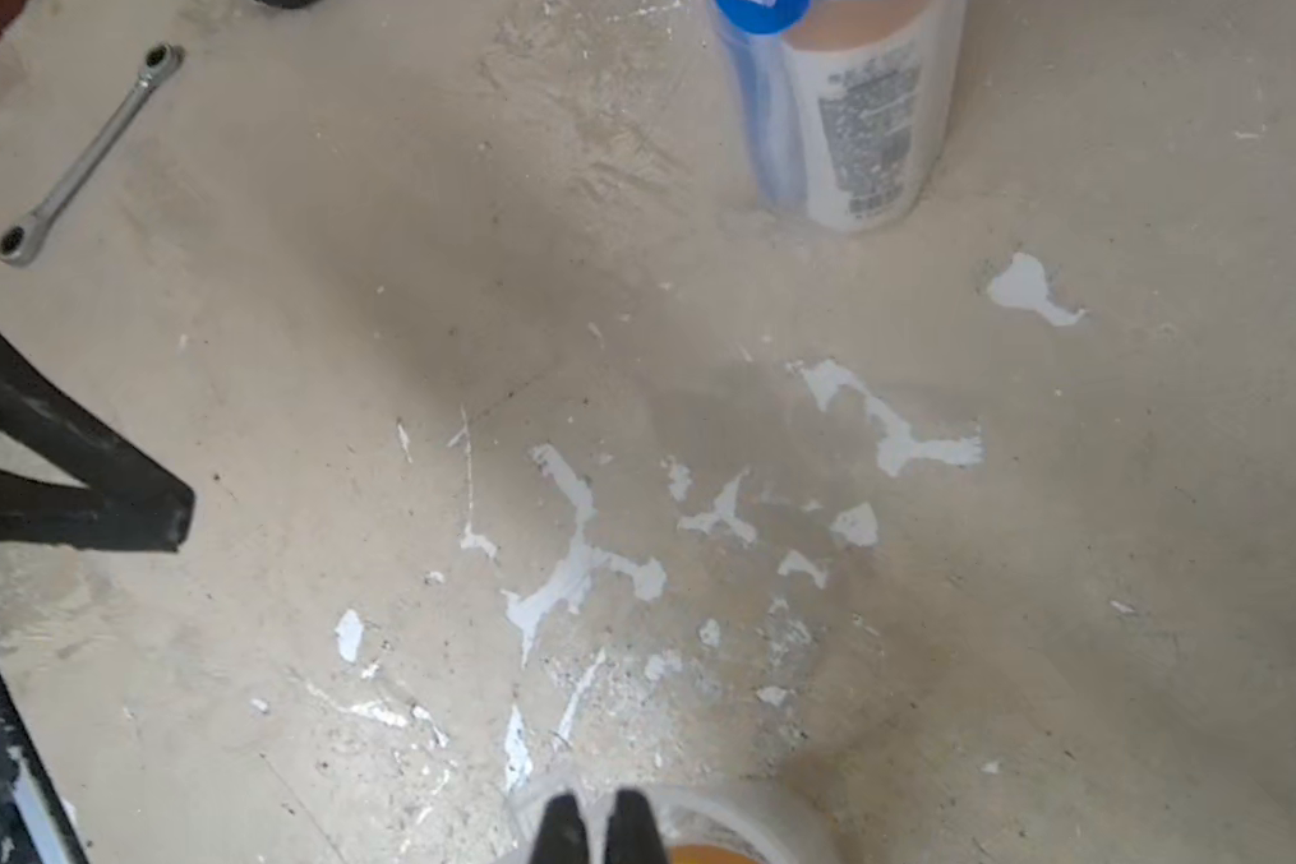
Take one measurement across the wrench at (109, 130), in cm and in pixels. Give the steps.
Actual size ≈ 14.2 cm
Edge pixels: (6, 262), (177, 45)
Size in pixels = √((177 - 6)² + (262 - 45)²) = 276 px
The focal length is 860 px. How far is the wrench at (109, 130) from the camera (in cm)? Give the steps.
Depth = focal length × actual size / size in pixels = 860 × 14.2 / 276 = 44.2 cm
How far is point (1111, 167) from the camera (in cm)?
30.7
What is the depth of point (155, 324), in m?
0.415
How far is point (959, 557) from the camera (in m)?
0.277
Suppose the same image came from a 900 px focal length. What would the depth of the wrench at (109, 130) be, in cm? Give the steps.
Depth = focal length × actual size / size in pixels = 900 × 14.2 / 276 = 46.3 cm
